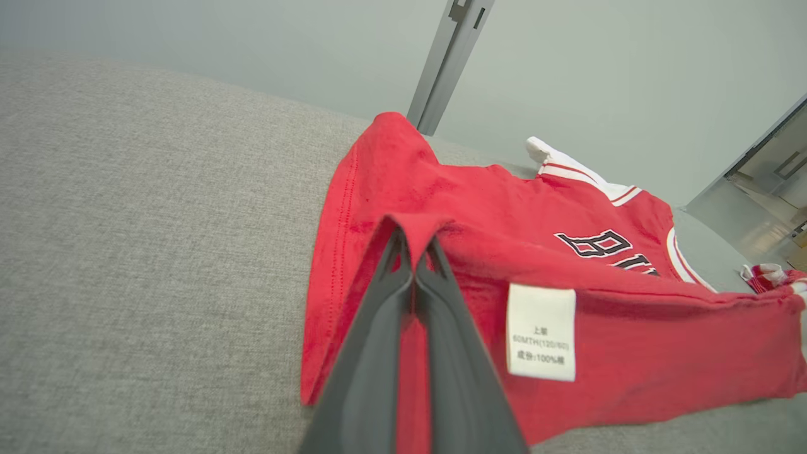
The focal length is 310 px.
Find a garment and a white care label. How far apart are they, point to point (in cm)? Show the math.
Garment: at (562, 231), depth: about 28.8 cm
White care label: at (539, 306), depth: about 11.9 cm
Gap in the image plane: about 9.9 cm
Depth gap = 28.8 - 11.9 = 16.9 cm
Straight-line distance = sqrt(gap in the image plane^2 + depth gap^2) = sqrt(9.9^2 + 16.9^2) = 19.6 cm
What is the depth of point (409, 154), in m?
0.251
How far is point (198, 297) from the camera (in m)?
0.140
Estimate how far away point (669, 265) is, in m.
0.301
